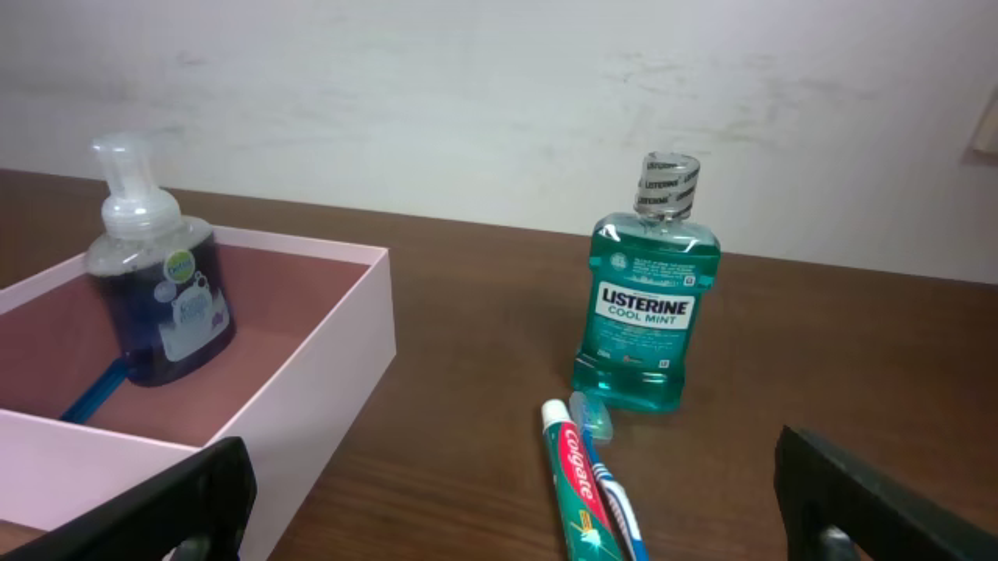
the soap bottle at (153, 271) side relative to gripper (left/right): Left
claw tip to the mouthwash bottle at (657, 251) distance: 22.7 centimetres
TCP aim correction toward the toothpaste at (580, 505): Right 4.5 centimetres, then down 14.9 centimetres
approach-axis distance from the jaw tips to the soap bottle at (153, 271): 22.5 centimetres
fingertip plane to the toothpaste at (580, 505): 12.1 centimetres
